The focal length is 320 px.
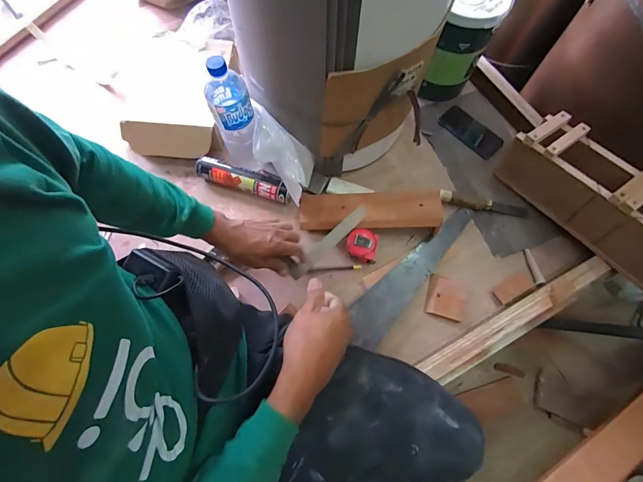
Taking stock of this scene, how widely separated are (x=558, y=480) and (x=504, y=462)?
0.358 metres

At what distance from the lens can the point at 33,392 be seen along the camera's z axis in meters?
0.161

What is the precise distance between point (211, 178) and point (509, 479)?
1010 millimetres

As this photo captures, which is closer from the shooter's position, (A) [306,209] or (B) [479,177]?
(A) [306,209]

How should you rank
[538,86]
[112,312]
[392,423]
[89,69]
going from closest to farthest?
[112,312], [392,423], [538,86], [89,69]

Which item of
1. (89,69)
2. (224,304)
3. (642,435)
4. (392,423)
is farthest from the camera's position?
(89,69)

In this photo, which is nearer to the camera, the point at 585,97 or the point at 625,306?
the point at 585,97

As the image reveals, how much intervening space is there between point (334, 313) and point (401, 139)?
0.531 m

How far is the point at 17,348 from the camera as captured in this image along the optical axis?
0.153 meters

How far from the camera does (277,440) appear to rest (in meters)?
0.324

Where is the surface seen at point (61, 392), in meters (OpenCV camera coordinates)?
(-0.142, 0.083, 0.174)

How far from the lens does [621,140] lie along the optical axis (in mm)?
708

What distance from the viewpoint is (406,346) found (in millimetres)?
604

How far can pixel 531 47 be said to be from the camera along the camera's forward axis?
0.817m

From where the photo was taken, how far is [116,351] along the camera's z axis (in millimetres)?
211

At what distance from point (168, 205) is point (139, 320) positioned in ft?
0.795

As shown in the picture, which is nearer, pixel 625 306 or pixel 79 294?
pixel 79 294

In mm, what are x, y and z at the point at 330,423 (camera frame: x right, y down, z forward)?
(12, 245, 427)

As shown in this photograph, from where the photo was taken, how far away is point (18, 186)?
0.160 meters

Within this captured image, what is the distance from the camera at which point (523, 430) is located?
89.0cm

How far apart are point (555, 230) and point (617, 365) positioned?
1.780 feet

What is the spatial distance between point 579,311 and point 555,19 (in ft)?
2.676

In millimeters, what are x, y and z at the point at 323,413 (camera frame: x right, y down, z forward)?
(2, 234, 432)
